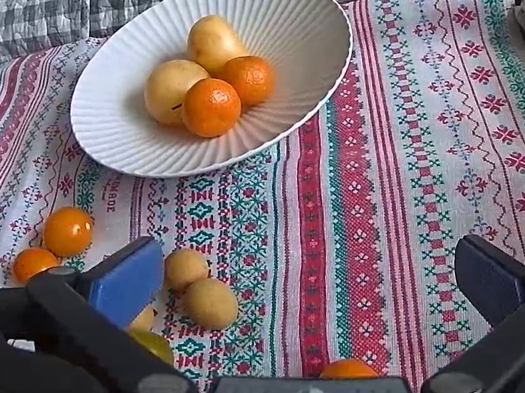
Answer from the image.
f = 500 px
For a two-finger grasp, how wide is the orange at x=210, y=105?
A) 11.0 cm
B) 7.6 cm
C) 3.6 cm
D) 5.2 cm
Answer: C
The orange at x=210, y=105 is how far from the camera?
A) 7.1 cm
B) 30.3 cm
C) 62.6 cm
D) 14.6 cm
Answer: B
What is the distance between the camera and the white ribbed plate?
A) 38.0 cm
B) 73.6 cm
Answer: A
